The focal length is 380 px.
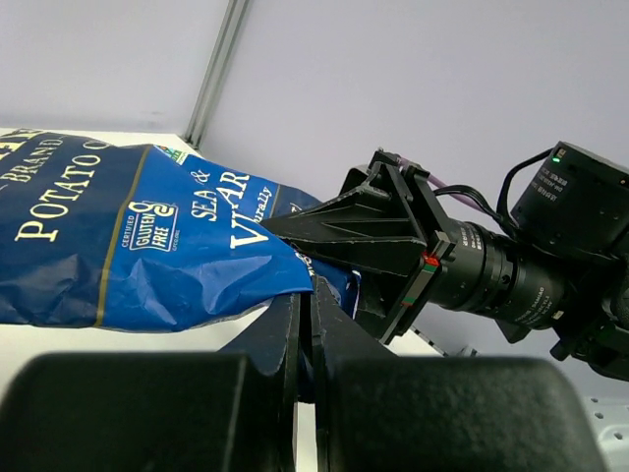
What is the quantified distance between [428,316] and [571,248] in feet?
1.609

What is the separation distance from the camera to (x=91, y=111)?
673 mm

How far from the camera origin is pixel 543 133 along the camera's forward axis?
21.49 inches

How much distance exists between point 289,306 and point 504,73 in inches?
23.12

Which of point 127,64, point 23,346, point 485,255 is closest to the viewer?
point 485,255

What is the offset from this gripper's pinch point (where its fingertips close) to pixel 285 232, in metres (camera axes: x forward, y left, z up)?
(0.033, 0.013, 0.023)

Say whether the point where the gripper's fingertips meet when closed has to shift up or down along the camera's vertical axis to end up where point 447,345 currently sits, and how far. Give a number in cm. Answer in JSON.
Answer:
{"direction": "down", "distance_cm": 16.7}

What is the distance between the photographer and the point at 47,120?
0.624 metres

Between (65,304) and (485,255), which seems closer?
(65,304)

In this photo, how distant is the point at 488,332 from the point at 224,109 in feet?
2.264

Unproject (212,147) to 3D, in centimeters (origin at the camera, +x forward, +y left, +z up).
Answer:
(87.5, 23.7, 20.9)

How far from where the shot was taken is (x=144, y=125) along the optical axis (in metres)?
0.777

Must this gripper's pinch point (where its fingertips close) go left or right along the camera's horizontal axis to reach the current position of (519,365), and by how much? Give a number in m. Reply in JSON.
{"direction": "right", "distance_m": 0.020}

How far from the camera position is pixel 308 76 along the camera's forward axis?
71.9 centimetres

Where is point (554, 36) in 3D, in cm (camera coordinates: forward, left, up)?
(51.8, -32.6, 27.7)

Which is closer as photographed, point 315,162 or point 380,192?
point 380,192

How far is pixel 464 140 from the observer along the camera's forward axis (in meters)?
0.601

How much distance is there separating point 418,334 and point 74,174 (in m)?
0.624

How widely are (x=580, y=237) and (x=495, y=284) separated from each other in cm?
5.4

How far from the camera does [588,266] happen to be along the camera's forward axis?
239 mm

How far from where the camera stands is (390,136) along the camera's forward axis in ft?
2.166

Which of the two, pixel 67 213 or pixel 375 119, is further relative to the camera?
pixel 375 119

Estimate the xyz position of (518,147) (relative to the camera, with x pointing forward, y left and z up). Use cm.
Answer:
(56.5, -30.1, 13.8)

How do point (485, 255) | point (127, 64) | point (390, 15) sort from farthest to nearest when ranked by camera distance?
point (127, 64) > point (390, 15) > point (485, 255)

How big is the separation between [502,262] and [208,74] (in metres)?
0.770

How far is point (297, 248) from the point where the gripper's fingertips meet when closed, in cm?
3.7

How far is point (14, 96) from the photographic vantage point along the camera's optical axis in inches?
22.35
